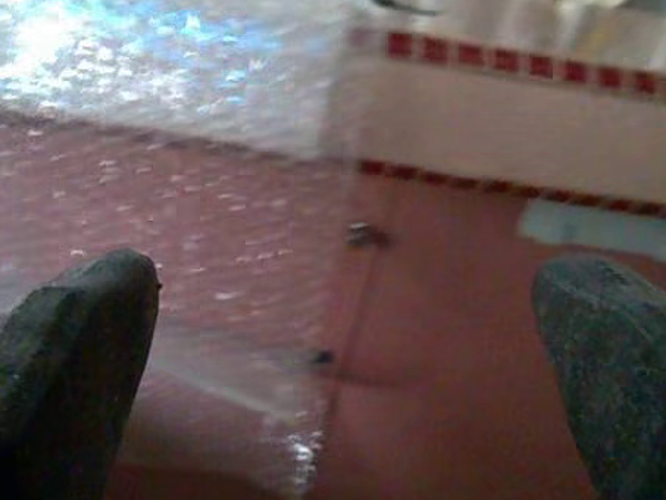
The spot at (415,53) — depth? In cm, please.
About 31.3 cm.

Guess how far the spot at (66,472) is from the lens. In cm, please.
It's 6.7 cm away.

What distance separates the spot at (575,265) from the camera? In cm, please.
10.0 cm.

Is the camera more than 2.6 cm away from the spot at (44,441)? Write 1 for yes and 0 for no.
1

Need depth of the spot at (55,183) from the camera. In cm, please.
Estimated at 32.9 cm.

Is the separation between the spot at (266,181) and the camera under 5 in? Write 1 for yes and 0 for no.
0

